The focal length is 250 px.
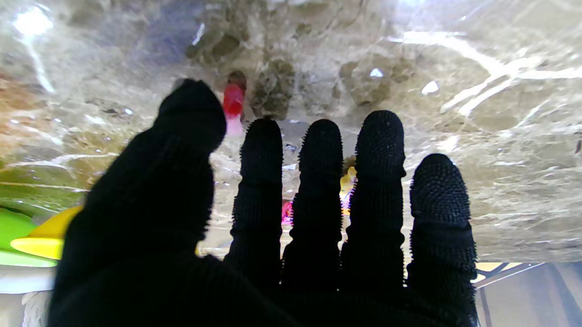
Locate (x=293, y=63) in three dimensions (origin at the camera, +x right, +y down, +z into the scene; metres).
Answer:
(0.000, -0.040, 0.095)

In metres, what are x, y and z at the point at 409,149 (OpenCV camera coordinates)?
(0.067, -0.010, 0.143)

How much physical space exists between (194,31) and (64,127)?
10.6 centimetres

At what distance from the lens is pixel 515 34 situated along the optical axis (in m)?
0.082

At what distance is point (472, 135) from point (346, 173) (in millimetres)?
72

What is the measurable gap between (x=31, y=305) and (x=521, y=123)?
878 millimetres

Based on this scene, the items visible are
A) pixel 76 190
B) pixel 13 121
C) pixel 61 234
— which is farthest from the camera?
pixel 76 190

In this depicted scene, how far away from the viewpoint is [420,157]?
15.0 cm

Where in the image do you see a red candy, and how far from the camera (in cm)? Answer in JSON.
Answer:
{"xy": [233, 101], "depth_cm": 10.9}

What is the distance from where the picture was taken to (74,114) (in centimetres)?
12.3

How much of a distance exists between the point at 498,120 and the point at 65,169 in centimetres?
27.2

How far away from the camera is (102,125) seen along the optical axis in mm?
131

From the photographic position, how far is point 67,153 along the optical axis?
0.518ft

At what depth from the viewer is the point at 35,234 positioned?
174 millimetres

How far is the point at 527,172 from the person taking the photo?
16.2 centimetres

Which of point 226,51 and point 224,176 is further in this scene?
point 224,176

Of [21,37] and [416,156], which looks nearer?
[21,37]

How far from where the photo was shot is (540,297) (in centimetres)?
45.8
